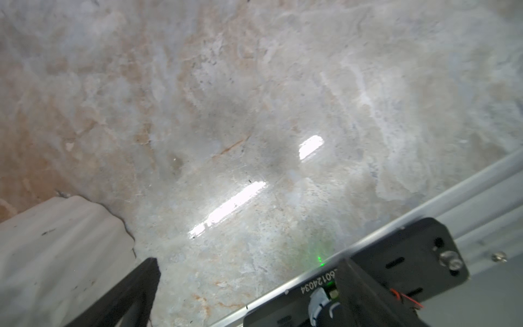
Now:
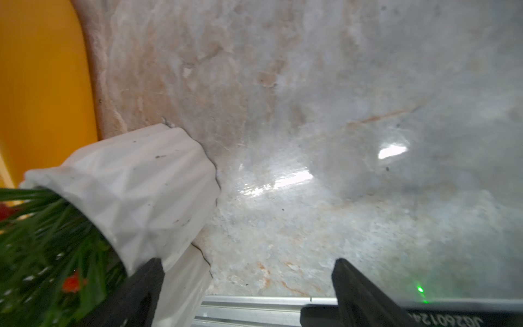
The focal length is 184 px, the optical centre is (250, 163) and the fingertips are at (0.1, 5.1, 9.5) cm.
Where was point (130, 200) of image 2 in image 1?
[10, 287]
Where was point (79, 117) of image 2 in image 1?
out of view
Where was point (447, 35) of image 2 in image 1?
[243, 93]
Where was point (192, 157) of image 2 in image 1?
[91, 219]
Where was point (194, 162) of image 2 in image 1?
[93, 224]
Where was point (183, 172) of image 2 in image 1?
[79, 238]
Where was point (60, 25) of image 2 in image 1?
out of view
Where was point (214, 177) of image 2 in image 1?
[123, 230]
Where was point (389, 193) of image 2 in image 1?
[259, 197]
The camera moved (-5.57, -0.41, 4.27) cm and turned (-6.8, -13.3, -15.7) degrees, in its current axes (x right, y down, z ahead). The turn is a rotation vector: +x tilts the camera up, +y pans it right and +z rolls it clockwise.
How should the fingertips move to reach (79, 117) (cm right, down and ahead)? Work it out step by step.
In image 1: out of view, so can't triangulate
Estimated depth: about 16.7 cm
Right of the camera: about -15.6 cm
Down from the camera: about -3.9 cm
From the fingertips = (right, down, depth) - fingertips = (-15.6, -3.9, 16.7) - (0.1, 5.1, 9.5) = (-15.7, -9.0, 7.2) cm
Would closing now pinch that exact spot? no
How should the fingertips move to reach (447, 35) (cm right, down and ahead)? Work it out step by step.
In image 1: (243, 93)
Lens distortion: small
Without the rotation = (243, 93) rotated by (6.8, 13.3, 15.7) degrees = (311, 71)
Shift in x = 311 - 447 = -136 px
Pixels from centre = 311 - 250 = 61 px
Depth = (focal length * move right - pixels from centre * move ahead) / shift = (184 * (-5.57) - 61 * 4.27) / (-136) = (-1024.88 - 260.47) / (-136) = -1285.35 / (-136) = 9.5 cm
Right of the camera: about 10.2 cm
Down from the camera: about -6.2 cm
From the fingertips = (right, down, depth) - fingertips = (10.2, -6.2, 9.5) - (0.1, 5.1, 9.5) = (10.1, -11.3, 0.0) cm
Would closing now pinch that exact spot? no
